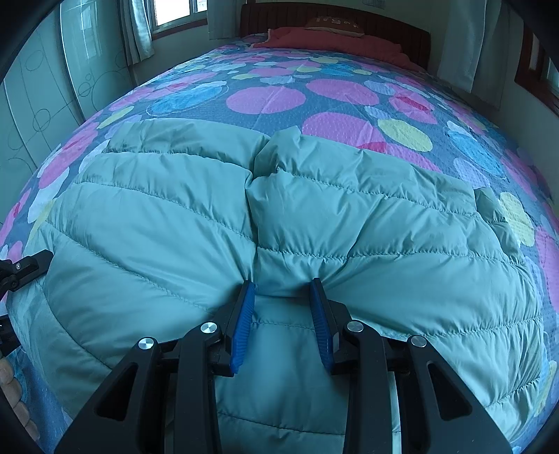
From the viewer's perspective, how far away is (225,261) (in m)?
0.116

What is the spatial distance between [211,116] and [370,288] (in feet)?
0.996

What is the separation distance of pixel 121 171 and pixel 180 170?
58 mm

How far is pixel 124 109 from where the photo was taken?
347 millimetres

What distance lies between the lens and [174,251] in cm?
10.9

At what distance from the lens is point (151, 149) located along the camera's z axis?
0.491 feet

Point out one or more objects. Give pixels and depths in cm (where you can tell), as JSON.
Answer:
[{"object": "wardrobe", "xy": [52, 87]}, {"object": "red pillow", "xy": [332, 38]}, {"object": "large teal quilted puffer jacket", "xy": [349, 223], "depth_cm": 12.6}]

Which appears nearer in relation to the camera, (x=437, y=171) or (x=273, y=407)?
(x=273, y=407)

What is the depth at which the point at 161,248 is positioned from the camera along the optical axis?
108 millimetres

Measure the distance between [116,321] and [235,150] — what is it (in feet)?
0.461

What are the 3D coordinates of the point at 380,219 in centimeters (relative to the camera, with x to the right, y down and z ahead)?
(6.2, -1.0, 12.7)

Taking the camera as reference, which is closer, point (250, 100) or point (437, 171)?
point (437, 171)

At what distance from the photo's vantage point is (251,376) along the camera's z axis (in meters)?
0.090

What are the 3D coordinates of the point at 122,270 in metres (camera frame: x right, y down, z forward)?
(-0.094, 0.021, 0.099)

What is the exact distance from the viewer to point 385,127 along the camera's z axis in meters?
0.274

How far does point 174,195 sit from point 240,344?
0.322 feet

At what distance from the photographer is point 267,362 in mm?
95

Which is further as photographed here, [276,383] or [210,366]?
[276,383]
